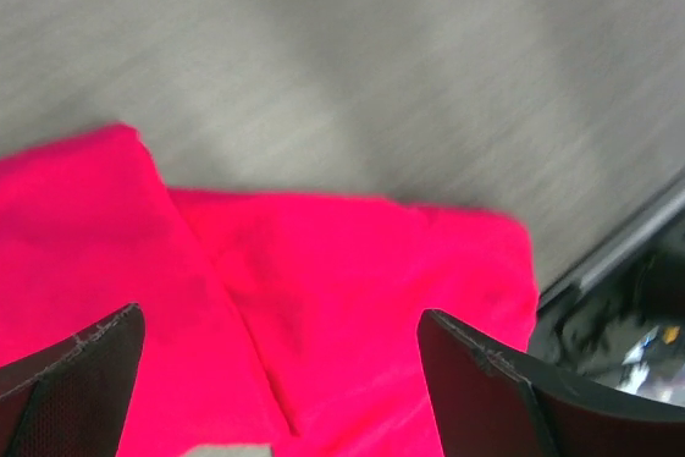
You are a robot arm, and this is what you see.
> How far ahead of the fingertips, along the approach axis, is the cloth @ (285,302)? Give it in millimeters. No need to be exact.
about 63 mm
